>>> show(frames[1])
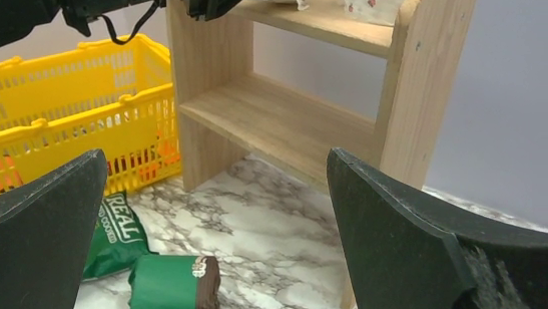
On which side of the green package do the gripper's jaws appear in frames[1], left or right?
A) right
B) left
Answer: A
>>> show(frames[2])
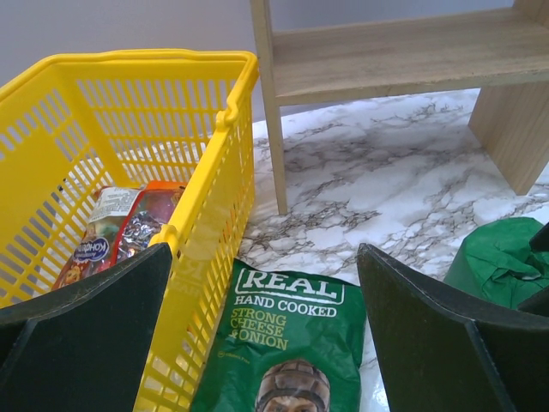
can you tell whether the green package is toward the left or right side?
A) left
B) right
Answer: B
